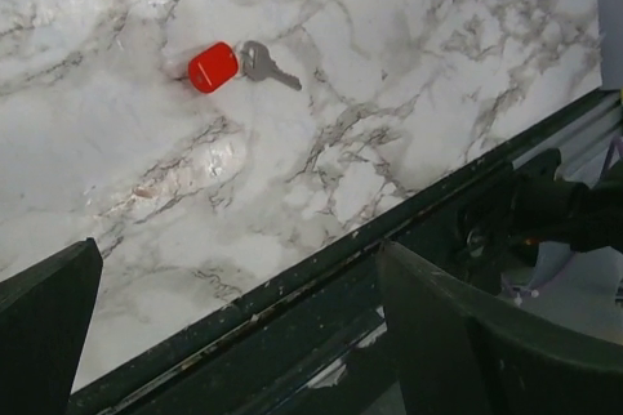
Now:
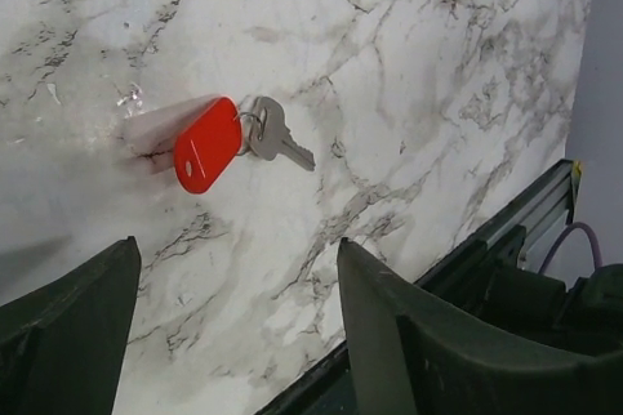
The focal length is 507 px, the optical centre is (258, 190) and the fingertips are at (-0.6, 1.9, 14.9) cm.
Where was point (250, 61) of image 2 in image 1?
[237, 19]
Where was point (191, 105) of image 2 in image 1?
[201, 48]
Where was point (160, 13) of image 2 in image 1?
out of view
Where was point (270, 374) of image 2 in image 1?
[295, 240]
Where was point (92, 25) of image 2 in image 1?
[135, 7]
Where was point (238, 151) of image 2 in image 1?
[238, 75]
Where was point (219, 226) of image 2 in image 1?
[234, 125]
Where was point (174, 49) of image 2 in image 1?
[185, 16]
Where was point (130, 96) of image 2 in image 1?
[163, 44]
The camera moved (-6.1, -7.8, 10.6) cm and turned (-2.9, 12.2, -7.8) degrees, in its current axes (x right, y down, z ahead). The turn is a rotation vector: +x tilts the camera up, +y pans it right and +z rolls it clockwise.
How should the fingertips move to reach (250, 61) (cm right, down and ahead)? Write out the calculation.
Match in image 1: (237, 19)
Lens distortion: small
Corrected for the turn = (237, 19) rotated by (2.9, -12.2, 7.8) degrees = (152, -24)
Shift in x = 152 - 250 = -98 px
Pixels from centre = 152 - 258 = -106 px
Depth = (focal length * move right - pixels from centre * move ahead) / shift = (507 * (-6.1) - (-106) * 10.6) / (-98) = (-3092.7 - (-1123.6)) / (-98) = -1969.1 / (-98) = 20.1 cm
Right of the camera = (x - centre x) * depth / focal length = (250 - 258) * 20.1 / 507 = -0.3 cm
Down from the camera = (y - centre y) * depth / focal length = (61 - 190) * 20.1 / 507 = -5.1 cm
From the fingertips = (right, down, depth) - fingertips = (-0.3, -5.1, 20.1) - (-0.6, 1.9, 14.9) = (0.3, -7.0, 5.2) cm
Is that point where the fingertips would close? no
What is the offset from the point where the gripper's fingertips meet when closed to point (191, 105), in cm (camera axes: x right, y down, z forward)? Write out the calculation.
Match in image 1: (201, 48)
Lens distortion: small
Corrected for the turn = (201, 48) rotated by (2.9, -12.2, 7.8) degrees = (109, -2)
Shift in y = -2 - 105 = -107 px
Pixels from centre = -2 - 190 = -192 px
Depth = (focal length * move down - pixels from centre * move ahead) / shift = (507 * (-7.8) - (-192) * 10.6) / (-107) = (-3954.6 - (-2035.2)) / (-107) = -1919.4 / (-107) = 17.9 cm
Right of the camera = (x - centre x) * depth / focal length = (191 - 258) * 17.9 / 507 = -2.4 cm
Down from the camera = (y - centre y) * depth / focal length = (105 - 190) * 17.9 / 507 = -3.0 cm
From the fingertips = (right, down, depth) - fingertips = (-2.4, -3.0, 17.9) - (-0.6, 1.9, 14.9) = (-1.8, -4.9, 3.0) cm
Is that point where the fingertips would close? no
